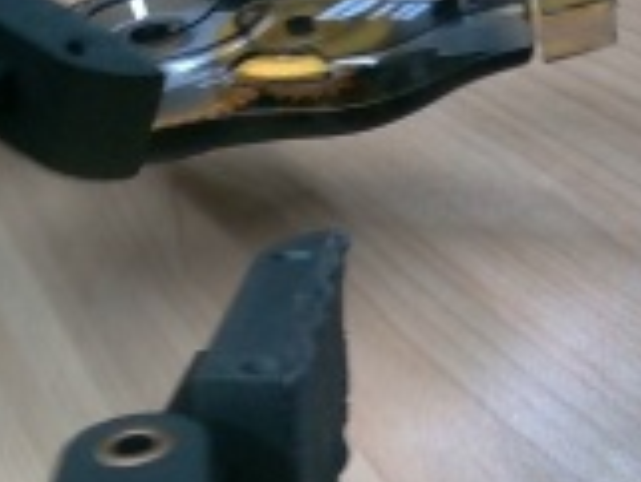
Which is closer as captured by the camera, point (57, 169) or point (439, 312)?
point (57, 169)

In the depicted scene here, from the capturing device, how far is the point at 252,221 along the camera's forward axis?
18.6 centimetres

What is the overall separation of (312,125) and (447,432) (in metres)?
0.054

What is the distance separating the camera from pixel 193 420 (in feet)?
0.235

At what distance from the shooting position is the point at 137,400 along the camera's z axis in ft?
0.529

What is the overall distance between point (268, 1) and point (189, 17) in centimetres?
1.4

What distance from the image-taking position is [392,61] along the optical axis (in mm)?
137

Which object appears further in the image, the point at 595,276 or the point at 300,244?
the point at 595,276

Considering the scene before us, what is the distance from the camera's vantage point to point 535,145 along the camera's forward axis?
0.582 feet

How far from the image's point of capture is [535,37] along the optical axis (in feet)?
0.461

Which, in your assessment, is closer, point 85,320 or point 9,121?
point 9,121

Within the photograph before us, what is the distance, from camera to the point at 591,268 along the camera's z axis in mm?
151

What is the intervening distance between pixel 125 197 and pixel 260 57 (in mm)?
74

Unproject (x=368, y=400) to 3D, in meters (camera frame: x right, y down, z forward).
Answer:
(0.008, 0.027, 0.146)

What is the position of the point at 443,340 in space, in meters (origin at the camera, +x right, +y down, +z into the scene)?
(0.022, 0.017, 0.150)

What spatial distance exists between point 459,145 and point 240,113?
60 mm

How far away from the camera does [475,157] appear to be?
180mm
